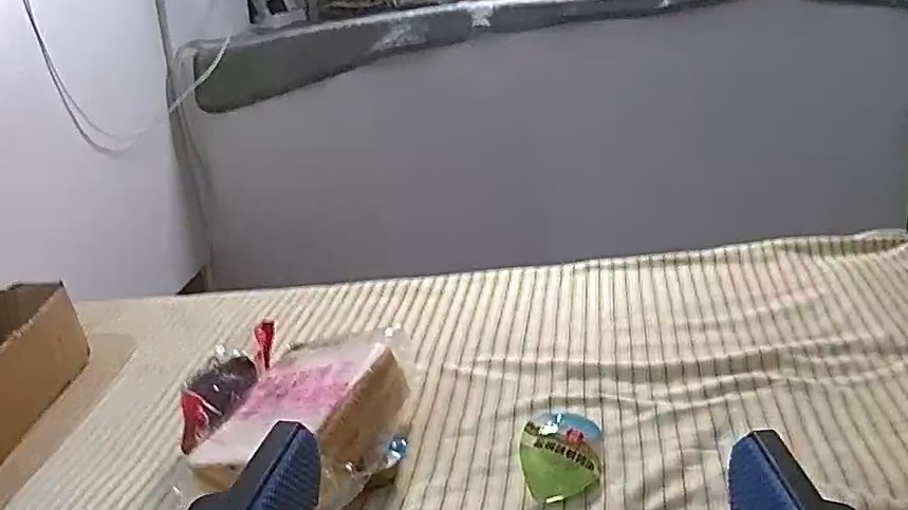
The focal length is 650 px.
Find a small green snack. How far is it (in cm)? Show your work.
Position in the image: (559, 441)
Edge pixels: (520, 457), (601, 457)
Size in pixels = 601 − 520 = 81 px
True size ≈ 3.6 cm
Depth = focal length × true size / size in pixels = 650 × 3.6 / 81 = 28.9 cm
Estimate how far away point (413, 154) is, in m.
0.881
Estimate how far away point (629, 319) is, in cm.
40.4
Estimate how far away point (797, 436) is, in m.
0.283
